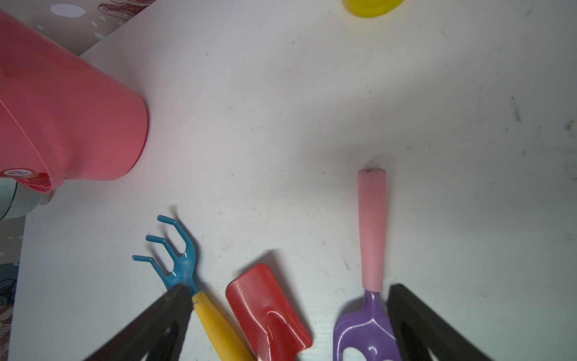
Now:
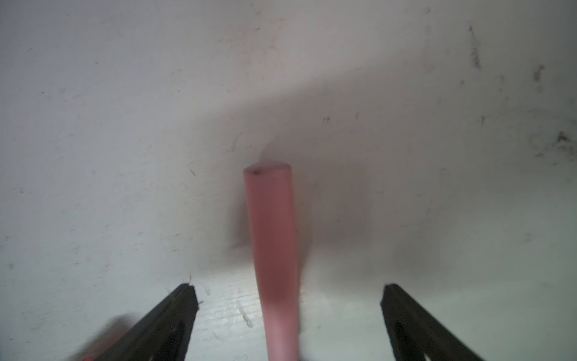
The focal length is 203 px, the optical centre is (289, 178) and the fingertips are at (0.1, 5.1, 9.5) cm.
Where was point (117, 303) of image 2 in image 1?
[270, 241]
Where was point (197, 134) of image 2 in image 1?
[328, 152]
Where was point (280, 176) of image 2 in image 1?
[381, 174]
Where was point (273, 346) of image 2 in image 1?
[366, 270]
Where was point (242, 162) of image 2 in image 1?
[353, 169]
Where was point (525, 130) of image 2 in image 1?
[560, 162]
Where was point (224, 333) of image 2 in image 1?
[332, 272]
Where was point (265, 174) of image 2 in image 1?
[372, 172]
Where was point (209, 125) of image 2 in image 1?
[335, 148]
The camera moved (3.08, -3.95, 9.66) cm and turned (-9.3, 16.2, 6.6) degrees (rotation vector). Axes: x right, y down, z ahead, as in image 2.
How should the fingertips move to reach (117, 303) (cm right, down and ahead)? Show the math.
In image 1: (270, 241)
Lens distortion: small
With the camera's turn undone = (270, 241) rotated by (9.3, -16.2, -6.6) degrees = (217, 214)
Disparity in x = 217 − 117 = 100 px
Pixels from centre = 217 − 289 = -72 px
Depth = (focal length × move right − pixels from centre × move ahead) ÷ disparity = (203 × 3.08 − (-72) × 9.66) ÷ 100 = (625.24 − (-695.52)) ÷ 100 = 1320.76 ÷ 100 = 13.2 cm
Right of the camera ≈ -11.3 cm
Down from the camera ≈ 7.6 cm
From the fingertips = (right, down, depth) − fingertips = (-11.3, 7.6, 13.2) − (0.1, 5.1, 9.5) = (-11.4, 2.5, 3.7) cm
Between the fingers? no
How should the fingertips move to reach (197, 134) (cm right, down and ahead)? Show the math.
In image 1: (328, 152)
Lens distortion: small
With the camera's turn undone = (328, 152) rotated by (9.3, -16.2, -6.6) degrees = (265, 117)
Disparity in x = 265 − 197 = 68 px
Pixels from centre = 265 − 289 = -24 px
Depth = (focal length × move right − pixels from centre × move ahead) ÷ disparity = (203 × 3.08 − (-24) × 9.66) ÷ 68 = (625.24 − (-231.84)) ÷ 68 = 857.08 ÷ 68 = 12.6 cm
Right of the camera = (x − centre x) × depth ÷ focal length = (197 − 289) × 12.6 ÷ 203 = -5.7 cm
Down from the camera = (y − centre y) × depth ÷ focal length = (134 − 178) × 12.6 ÷ 203 = -2.7 cm
From the fingertips = (right, down, depth) − fingertips = (-5.7, -2.7, 12.6) − (0.1, 5.1, 9.5) = (-5.8, -7.8, 3.1) cm
Between the fingers? no
